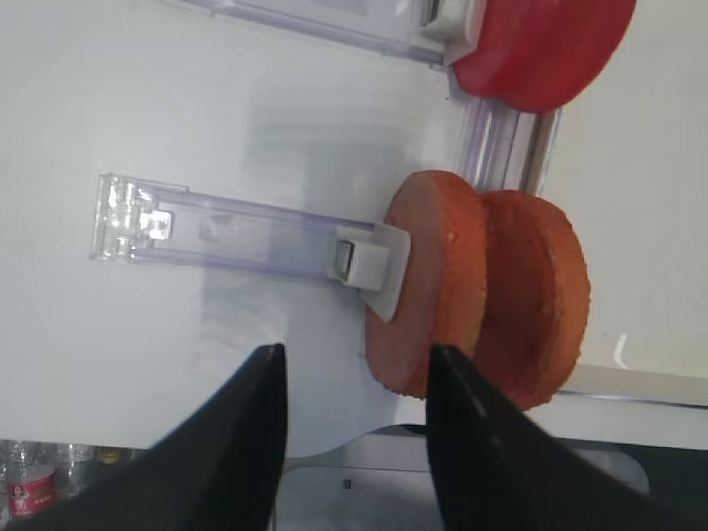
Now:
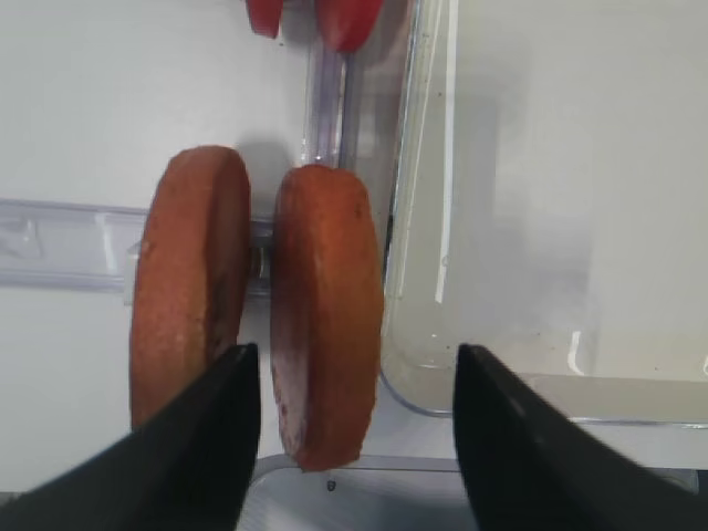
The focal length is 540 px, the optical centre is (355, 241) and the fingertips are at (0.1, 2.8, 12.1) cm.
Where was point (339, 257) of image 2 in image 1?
[563, 253]
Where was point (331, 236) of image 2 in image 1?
[555, 239]
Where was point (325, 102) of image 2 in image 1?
[473, 145]
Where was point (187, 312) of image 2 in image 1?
[481, 282]
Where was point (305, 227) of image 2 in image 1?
[528, 231]
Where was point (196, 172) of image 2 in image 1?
[461, 187]
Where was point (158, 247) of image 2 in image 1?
[460, 237]
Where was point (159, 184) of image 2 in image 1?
[440, 193]
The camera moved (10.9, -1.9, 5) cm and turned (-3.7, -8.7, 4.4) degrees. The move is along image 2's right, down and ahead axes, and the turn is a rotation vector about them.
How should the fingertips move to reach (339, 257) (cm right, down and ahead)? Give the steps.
Match in image 1: (563, 253)
Lens distortion: small
With the camera's turn undone = (563, 253) rotated by (3.7, 8.7, -4.4) degrees = (663, 197)
Shift in x = 663 - 339 = 324 px
Pixels from centre = 663 - 355 = 308 px
Depth = (focal length * move right - pixels from centre * move ahead) / shift = (540 * 10.9 - 308 * 5) / 324 = (5886 - 1540) / 324 = 4346 / 324 = 13.4 cm
Right of the camera = (x - centre x) * depth / focal length = (339 - 355) * 13.4 / 540 = -0.4 cm
Down from the camera = (y - centre y) * depth / focal length = (257 - 241) * 13.4 / 540 = 0.4 cm
From the fingertips = (right, down, depth) - fingertips = (-0.4, 0.4, 13.4) - (0.1, 2.8, 12.1) = (-0.5, -2.4, 1.3) cm
Is that point where the fingertips would close? no
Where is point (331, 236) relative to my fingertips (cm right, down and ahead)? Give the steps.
Match in image 1: (555, 239)
Lens distortion: small
With the camera's turn undone = (555, 239) rotated by (3.7, 8.7, -4.4) degrees = (653, 183)
Shift in x = 653 - 331 = 322 px
Pixels from centre = 653 - 355 = 298 px
Depth = (focal length * move right - pixels from centre * move ahead) / shift = (540 * 10.9 - 298 * 5) / 322 = (5886 - 1490) / 322 = 4396 / 322 = 13.7 cm
Right of the camera = (x - centre x) * depth / focal length = (331 - 355) * 13.7 / 540 = -0.6 cm
Down from the camera = (y - centre y) * depth / focal length = (236 - 241) * 13.7 / 540 = -0.1 cm
From the fingertips = (right, down, depth) - fingertips = (-0.6, -0.1, 13.7) - (0.1, 2.8, 12.1) = (-0.7, -2.9, 1.6) cm
Is that point where the fingertips would close? no
